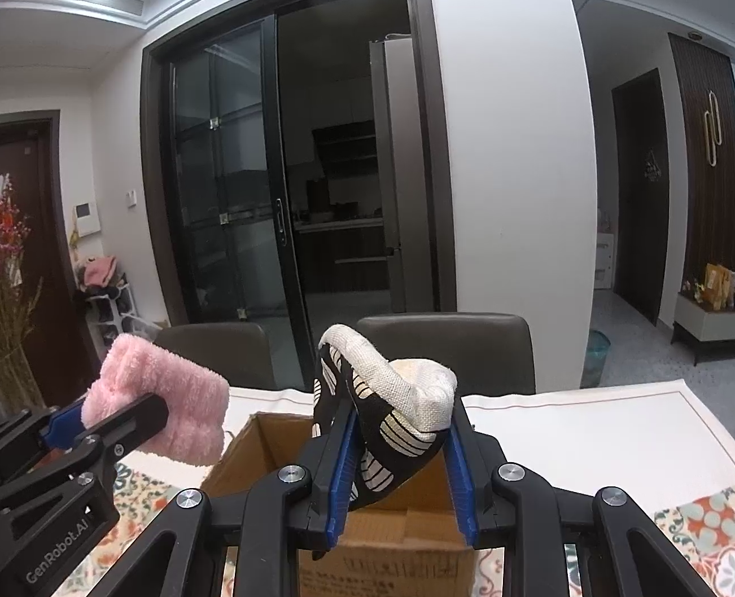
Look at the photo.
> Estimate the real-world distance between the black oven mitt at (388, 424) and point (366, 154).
about 3.58m
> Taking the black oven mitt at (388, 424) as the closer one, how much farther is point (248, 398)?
about 0.57m
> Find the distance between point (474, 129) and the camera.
about 1.15m
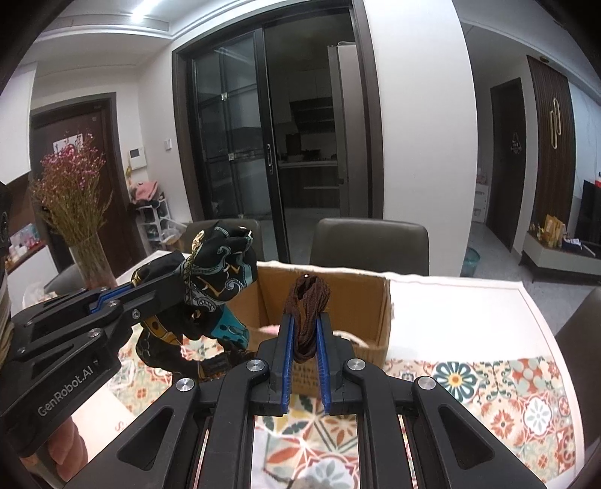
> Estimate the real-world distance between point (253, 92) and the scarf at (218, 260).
about 1.68m
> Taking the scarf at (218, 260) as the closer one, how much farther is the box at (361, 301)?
about 0.24m
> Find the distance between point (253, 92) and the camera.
about 1.30m
